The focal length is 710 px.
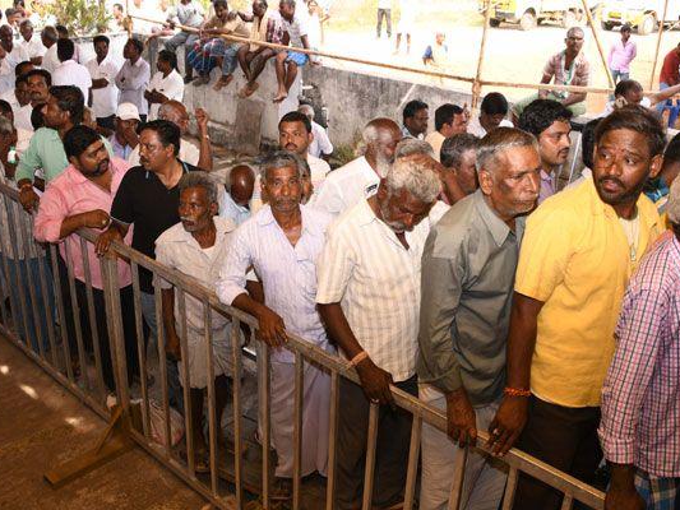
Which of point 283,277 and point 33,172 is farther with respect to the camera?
point 33,172

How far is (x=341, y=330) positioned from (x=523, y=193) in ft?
3.32

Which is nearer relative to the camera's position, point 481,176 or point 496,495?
point 481,176

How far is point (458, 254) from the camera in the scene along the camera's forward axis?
2.84 meters

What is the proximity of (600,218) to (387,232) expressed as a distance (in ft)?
3.00

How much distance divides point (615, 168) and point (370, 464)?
155 centimetres

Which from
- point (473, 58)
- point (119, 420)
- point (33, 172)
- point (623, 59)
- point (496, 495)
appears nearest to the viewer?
point (496, 495)

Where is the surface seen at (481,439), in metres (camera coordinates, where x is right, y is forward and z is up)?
(0.52, 2.64, -0.68)

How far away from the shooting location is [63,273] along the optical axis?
16.2 ft

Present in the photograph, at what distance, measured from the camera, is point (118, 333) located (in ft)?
13.6

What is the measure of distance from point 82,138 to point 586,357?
10.7 feet

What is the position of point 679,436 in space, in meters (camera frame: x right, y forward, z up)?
(1.28, 2.72, -0.68)

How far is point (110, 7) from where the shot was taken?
2113 centimetres

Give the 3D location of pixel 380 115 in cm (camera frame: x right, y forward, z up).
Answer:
(63, 1112, 218)

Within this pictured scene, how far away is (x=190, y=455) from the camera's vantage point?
154 inches

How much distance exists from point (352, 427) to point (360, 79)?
8625 millimetres

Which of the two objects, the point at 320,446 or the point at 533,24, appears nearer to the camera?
the point at 320,446

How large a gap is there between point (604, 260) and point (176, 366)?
308cm

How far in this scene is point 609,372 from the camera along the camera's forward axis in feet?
8.67

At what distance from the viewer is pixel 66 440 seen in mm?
4350

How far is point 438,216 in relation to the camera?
3.75 m

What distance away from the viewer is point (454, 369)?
114 inches

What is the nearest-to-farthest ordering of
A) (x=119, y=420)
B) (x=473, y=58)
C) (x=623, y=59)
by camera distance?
(x=119, y=420)
(x=623, y=59)
(x=473, y=58)
